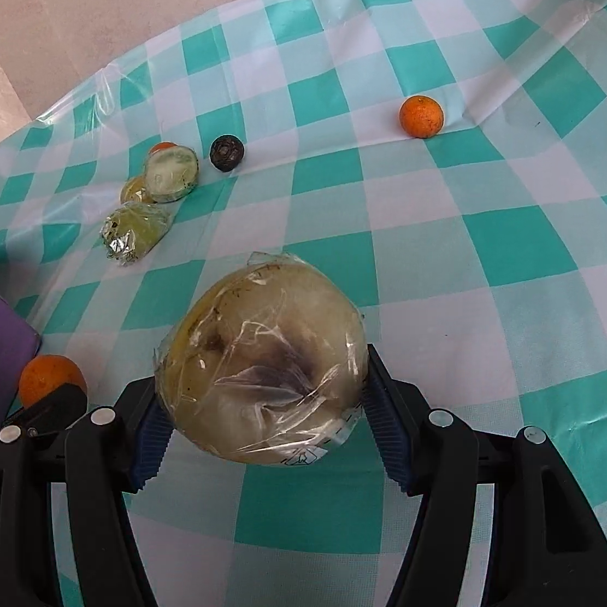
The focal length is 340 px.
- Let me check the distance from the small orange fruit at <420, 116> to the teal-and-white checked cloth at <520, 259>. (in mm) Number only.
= 151
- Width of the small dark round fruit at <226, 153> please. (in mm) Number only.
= 36
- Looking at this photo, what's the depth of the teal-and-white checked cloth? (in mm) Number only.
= 141
